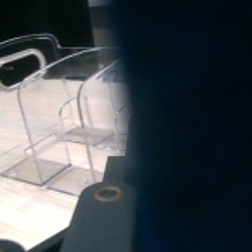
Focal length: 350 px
Is the surface at (55, 184) farther from the camera than the surface at (80, 220), or is it the other way around? Reply in plain English.
Answer:
Of the two, the surface at (55, 184) and the surface at (80, 220), the farther is the surface at (55, 184).
Which would the camera see as farther away: the surface at (44, 196) or the surface at (98, 99)? Reply in plain English.
Answer:
In terms of distance to the camera, between the surface at (44, 196) and the surface at (98, 99) the larger belongs to the surface at (44, 196).
Work out how far the surface at (87, 236) is from the camera's viewpoint. Reply in plain English.
Answer:
The surface at (87, 236) is at a depth of 2.5 inches.
Can you measure the surface at (87, 236) to the surface at (72, 0)? Reply in plain English.
Answer:
The surface at (87, 236) and the surface at (72, 0) are 67.1 inches apart.
Can you tell if the surface at (72, 0) is closer to the camera than the surface at (60, 138)?
Answer:
no
distance the surface at (55, 184) and the surface at (60, 138)
Reply in plain English.
Answer:
The straight-line distance between the surface at (55, 184) and the surface at (60, 138) is 2.1 inches.
